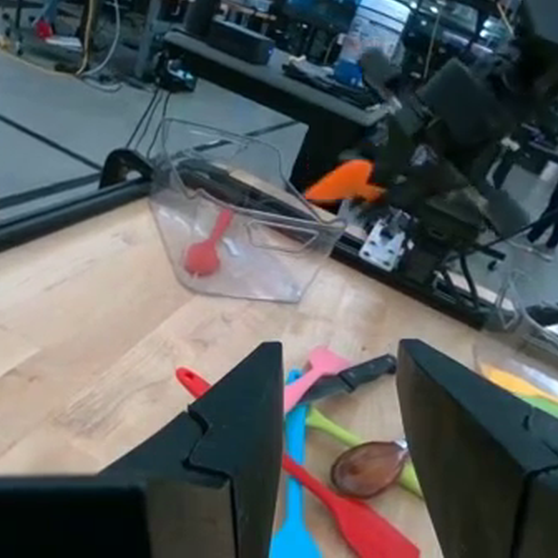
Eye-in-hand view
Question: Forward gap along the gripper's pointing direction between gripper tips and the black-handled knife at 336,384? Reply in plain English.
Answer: Moving straight along its axis, the tool tip reaches the level of the black-handled knife at 336,384 after 308 mm.

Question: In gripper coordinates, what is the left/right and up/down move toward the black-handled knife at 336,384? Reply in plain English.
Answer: To line the gripper up with the black-handled knife at 336,384 in its own frame, it should move 32 mm to the right and 202 mm down.

